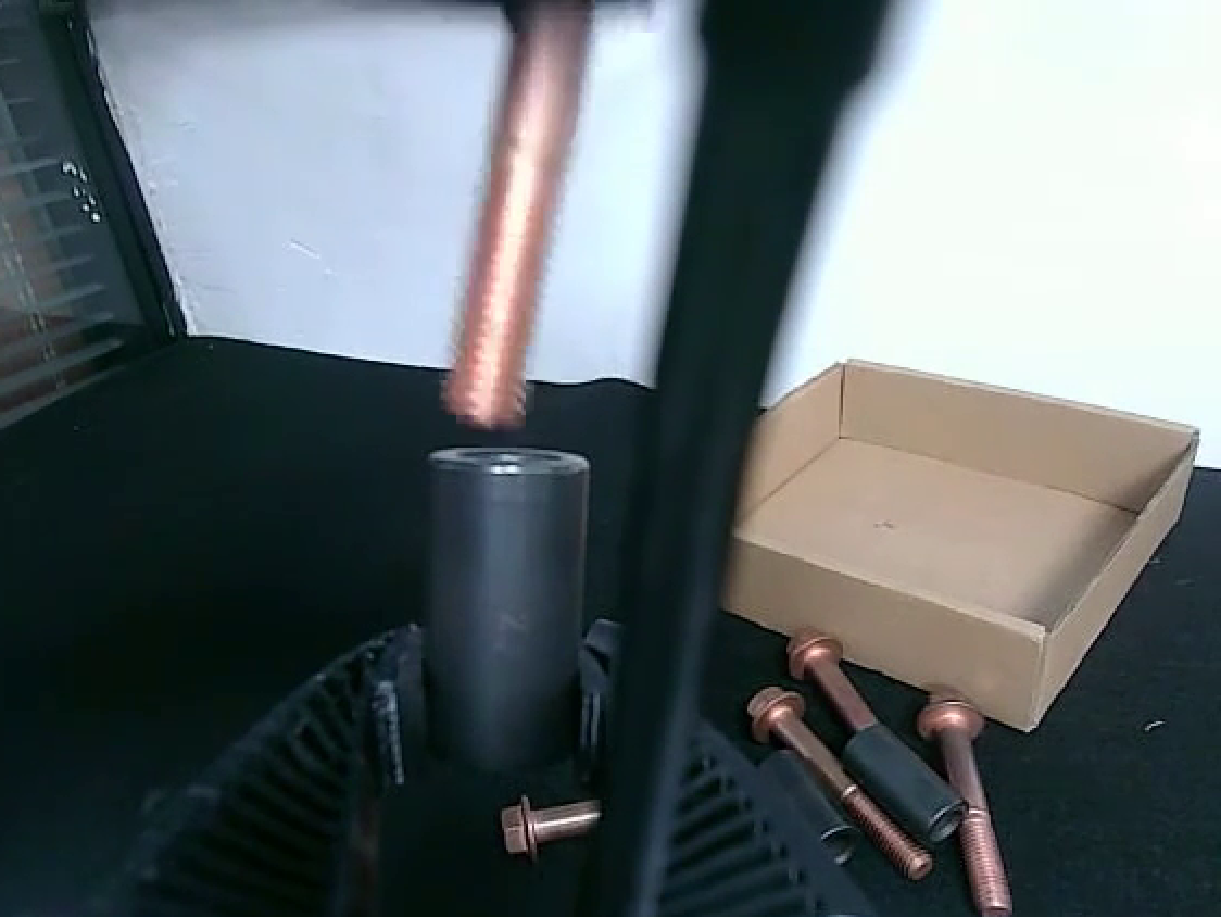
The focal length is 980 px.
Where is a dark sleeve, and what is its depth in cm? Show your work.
Position in the image: (507, 596)
Opposite edges: (501, 770), (510, 449)
Apparent size = sqrt((510 - 501)^2 + (770 - 449)^2) = 321 px
Real size ≈ 3.9 cm
Distance = focal length * real size / apparent size = 980 * 3.9 / 321 = 11.9 cm
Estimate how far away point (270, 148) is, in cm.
58.9
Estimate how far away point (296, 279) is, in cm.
63.4
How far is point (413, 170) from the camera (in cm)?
54.7
